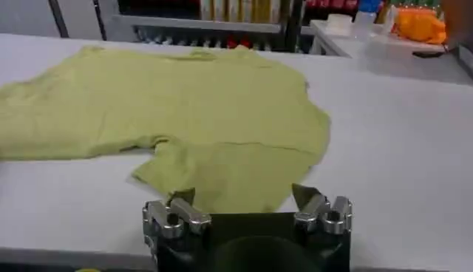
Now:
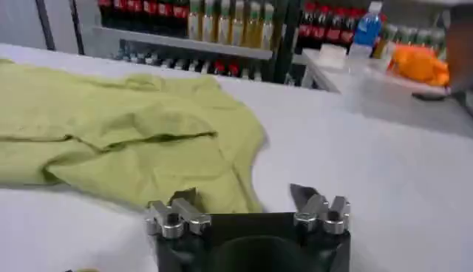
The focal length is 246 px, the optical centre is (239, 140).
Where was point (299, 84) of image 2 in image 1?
[309, 53]
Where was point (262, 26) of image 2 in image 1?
[270, 1]
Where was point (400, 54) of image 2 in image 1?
[402, 17]
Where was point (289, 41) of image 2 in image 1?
[297, 13]
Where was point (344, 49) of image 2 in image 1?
[350, 17]
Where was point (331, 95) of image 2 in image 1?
[342, 59]
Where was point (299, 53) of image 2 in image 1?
[307, 24]
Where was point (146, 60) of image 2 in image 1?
[163, 43]
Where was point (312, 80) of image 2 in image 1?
[321, 49]
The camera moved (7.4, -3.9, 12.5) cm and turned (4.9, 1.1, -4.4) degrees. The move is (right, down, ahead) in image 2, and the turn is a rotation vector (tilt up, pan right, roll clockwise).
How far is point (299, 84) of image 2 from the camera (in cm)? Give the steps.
In image 1: (309, 53)
Lens distortion: small
Without the rotation = (309, 53) rotated by (-4.9, -1.1, 4.4) degrees = (308, 82)
Shift in x = 308 - 299 = 9 px, too small to triangulate
Depth ≈ 136.6 cm
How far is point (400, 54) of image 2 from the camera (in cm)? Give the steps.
In image 1: (402, 17)
Lens distortion: small
Without the rotation = (402, 17) rotated by (-4.9, -1.1, 4.4) degrees = (397, 55)
Shift in x = 397 - 400 = -3 px, too small to triangulate
Depth ≈ 85.0 cm
